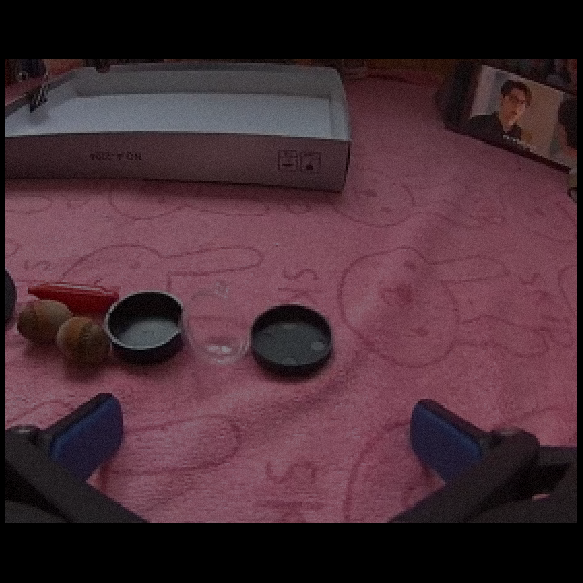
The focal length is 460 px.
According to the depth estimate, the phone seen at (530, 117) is 377 mm from the camera.
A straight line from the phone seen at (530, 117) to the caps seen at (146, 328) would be 398 mm long.
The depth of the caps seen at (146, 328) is 184 mm.
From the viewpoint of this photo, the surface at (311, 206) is 276 mm away.
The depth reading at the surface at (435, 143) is 385 mm.
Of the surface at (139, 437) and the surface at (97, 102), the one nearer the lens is the surface at (139, 437).
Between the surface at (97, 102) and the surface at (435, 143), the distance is 351 mm.
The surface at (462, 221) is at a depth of 276 mm.
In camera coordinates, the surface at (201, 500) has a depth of 133 mm.
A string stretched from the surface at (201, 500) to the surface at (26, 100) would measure 414 mm.
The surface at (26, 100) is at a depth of 365 mm.
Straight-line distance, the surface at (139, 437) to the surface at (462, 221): 228 mm.
